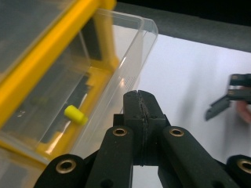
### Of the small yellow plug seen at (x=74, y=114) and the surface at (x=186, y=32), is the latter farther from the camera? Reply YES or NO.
YES.

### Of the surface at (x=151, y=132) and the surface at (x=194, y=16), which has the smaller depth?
The surface at (x=151, y=132).

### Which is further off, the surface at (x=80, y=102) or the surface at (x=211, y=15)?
The surface at (x=211, y=15).

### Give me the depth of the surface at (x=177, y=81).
13.5 inches.

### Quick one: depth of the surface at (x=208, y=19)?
49.9 inches.

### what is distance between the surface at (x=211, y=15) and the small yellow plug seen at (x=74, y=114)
54.8 inches.

